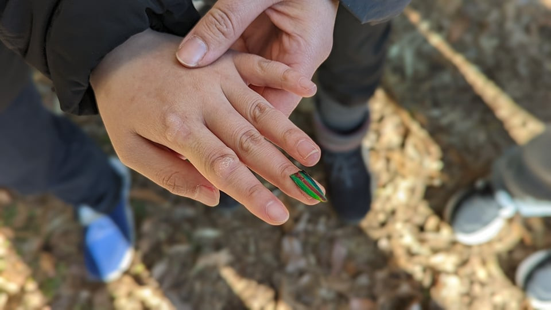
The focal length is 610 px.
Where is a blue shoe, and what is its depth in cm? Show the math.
Position in the image: (108, 234)
Edge pixels: (101, 281), (120, 162)
Size in pixels = √((120 − 101)² + (281 − 162)²) = 121 px
Physical size ≈ 22.0 cm
Distance = focal length × physical size / size in pixels = 610 × 22.0 / 121 = 110.9 cm
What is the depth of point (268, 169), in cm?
59.5
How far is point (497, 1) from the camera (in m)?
1.325
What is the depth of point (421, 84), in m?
1.259
